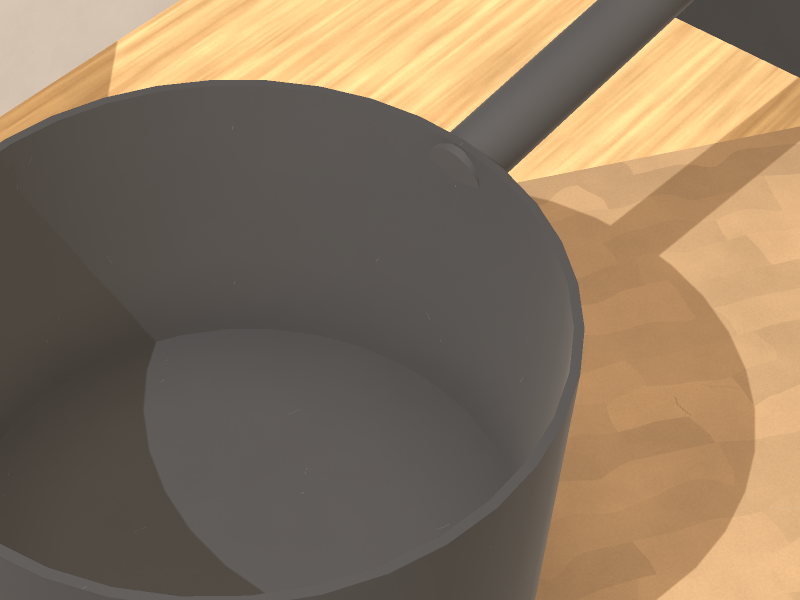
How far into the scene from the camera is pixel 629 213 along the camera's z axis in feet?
2.273

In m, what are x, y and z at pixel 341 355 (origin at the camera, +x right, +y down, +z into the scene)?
(-0.021, 0.020, 0.631)

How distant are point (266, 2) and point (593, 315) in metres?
0.228

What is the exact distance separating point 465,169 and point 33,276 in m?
0.148

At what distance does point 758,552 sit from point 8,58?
533mm

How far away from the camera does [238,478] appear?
59.1 centimetres

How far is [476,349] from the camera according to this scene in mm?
591

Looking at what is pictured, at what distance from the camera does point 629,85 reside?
2.454 feet

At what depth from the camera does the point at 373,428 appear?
60.8 cm

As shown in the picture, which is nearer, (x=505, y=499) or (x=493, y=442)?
(x=505, y=499)

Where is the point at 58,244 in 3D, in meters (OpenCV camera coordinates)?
(-0.112, -0.018, 0.577)

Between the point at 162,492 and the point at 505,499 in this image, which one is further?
the point at 162,492

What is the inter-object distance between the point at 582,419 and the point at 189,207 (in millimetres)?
156

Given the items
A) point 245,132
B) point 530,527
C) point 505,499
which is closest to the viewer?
point 505,499

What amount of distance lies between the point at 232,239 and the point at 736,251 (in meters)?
0.202

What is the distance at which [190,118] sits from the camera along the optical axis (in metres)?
0.567

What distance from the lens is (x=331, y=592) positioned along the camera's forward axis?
1.408ft

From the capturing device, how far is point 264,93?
1.846 ft

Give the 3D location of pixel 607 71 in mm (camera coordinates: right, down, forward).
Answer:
(67, -74, 570)

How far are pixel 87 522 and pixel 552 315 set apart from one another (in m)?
0.171

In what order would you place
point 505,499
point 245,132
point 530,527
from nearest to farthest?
point 505,499
point 530,527
point 245,132

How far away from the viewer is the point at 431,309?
600mm

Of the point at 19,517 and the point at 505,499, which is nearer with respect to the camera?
the point at 505,499
